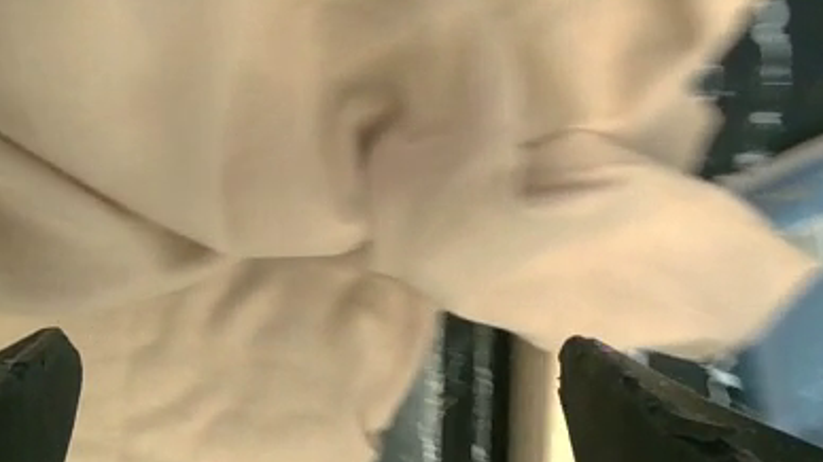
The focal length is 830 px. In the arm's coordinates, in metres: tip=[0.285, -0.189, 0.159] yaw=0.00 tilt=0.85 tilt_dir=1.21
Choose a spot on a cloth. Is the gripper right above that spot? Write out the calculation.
Cloth: pixel (225, 62)
Going straight down, the gripper lands at: (171, 272)
Error right in the picture ≈ 0.003 m
Error up in the picture ≈ 0.063 m
Picture right, in the arm's axes = (cos(yaw), sin(yaw)) = (cos(0.00), sin(0.00)) = (1.000, 0.000)
Picture up, in the arm's axes = (-sin(yaw), cos(yaw)) = (0.000, 1.000)
Move = error right × picture right + error up × picture up = 0.003 × (1.000, 0.000) + 0.063 × (0.000, 1.000) = (0.003, 0.063) m
Target = tip + move = (0.285, -0.189) + (0.003, 0.063) = (0.288, -0.126) m
Distance to move = √(0.003² + 0.063²) = 0.063 m
Lined up (within 0.02 m)? 0.063 ≥ 0.02, so no
